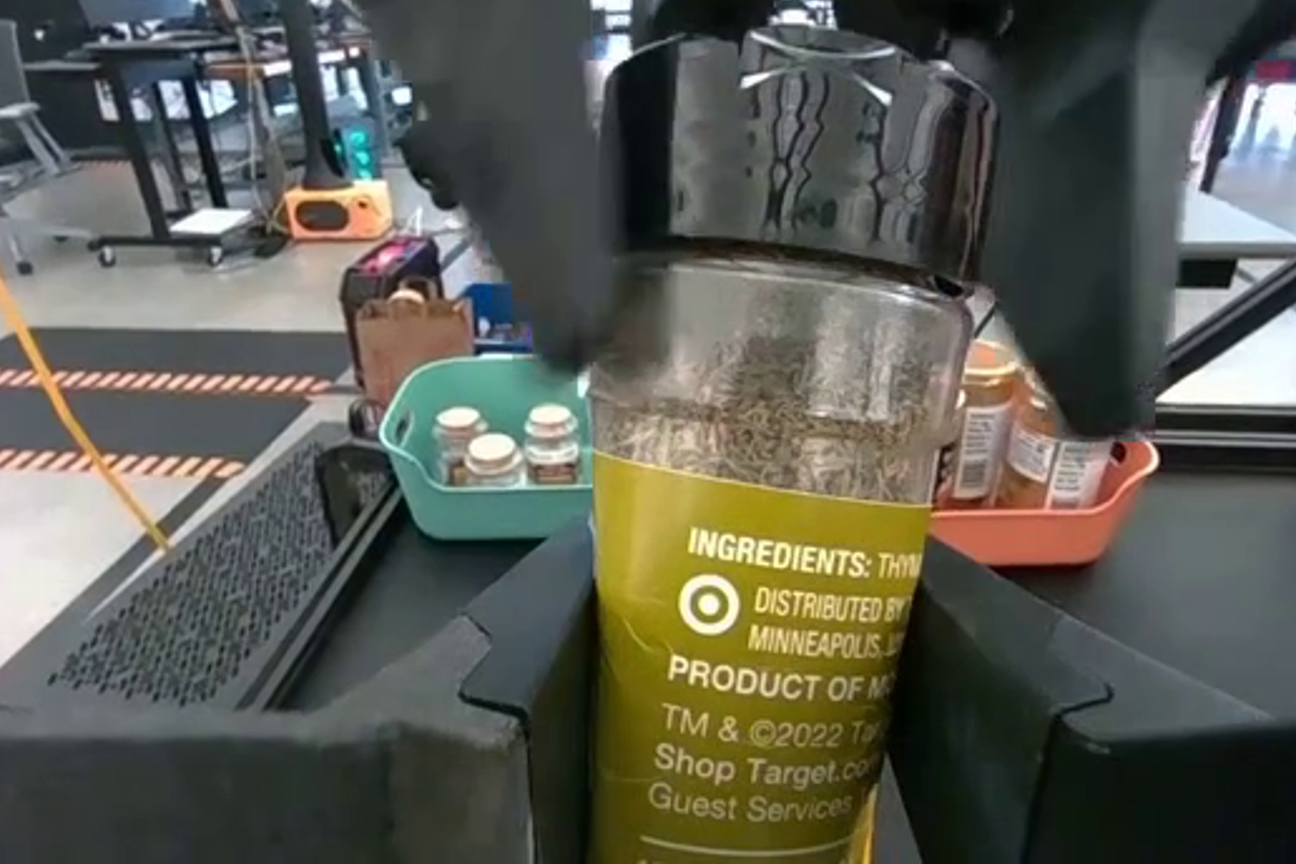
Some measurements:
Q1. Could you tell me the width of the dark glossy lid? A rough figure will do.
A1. Approximately 2 cm.

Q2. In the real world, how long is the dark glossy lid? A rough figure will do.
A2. Roughly 4 cm.

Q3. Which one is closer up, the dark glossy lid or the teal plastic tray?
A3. That's the dark glossy lid.

